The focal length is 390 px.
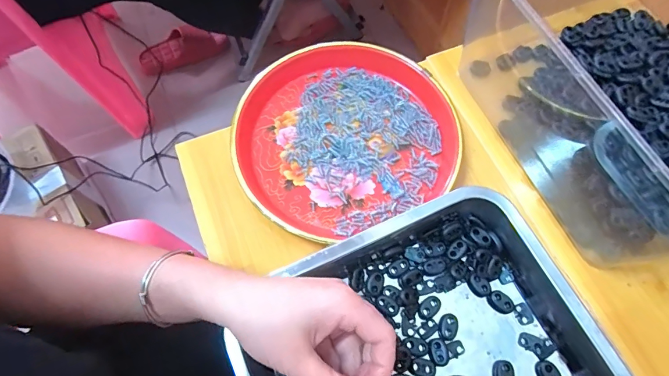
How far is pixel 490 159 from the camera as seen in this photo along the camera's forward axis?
1.357 ft

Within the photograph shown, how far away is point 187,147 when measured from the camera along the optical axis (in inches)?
15.98

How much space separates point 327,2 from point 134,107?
585mm

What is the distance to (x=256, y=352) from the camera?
0.806 feet

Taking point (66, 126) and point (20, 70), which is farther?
point (66, 126)

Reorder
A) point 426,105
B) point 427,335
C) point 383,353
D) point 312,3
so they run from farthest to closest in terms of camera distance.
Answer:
point 312,3, point 426,105, point 427,335, point 383,353

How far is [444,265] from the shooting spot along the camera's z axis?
14.04 inches

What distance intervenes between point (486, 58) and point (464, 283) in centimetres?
27.3

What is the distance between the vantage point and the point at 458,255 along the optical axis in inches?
13.91

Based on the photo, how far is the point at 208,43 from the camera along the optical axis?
1.11 meters

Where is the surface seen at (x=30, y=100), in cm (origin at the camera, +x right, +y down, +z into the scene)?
(-94.7, -27.3, 121.5)

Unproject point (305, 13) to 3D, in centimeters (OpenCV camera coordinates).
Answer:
(-8.2, -48.5, 108.6)

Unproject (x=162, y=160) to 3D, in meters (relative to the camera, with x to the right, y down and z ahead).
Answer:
(-0.429, -0.068, 0.974)

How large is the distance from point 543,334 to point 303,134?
0.956 feet

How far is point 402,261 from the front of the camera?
0.36 meters

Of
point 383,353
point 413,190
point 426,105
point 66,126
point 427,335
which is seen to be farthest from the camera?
point 66,126

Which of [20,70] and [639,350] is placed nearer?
[639,350]

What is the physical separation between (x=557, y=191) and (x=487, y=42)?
0.20m

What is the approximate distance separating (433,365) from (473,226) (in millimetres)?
127

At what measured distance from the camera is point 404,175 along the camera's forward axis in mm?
392

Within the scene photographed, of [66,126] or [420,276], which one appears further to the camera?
[66,126]

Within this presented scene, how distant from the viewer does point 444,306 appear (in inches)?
13.65

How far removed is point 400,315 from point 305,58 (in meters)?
0.28
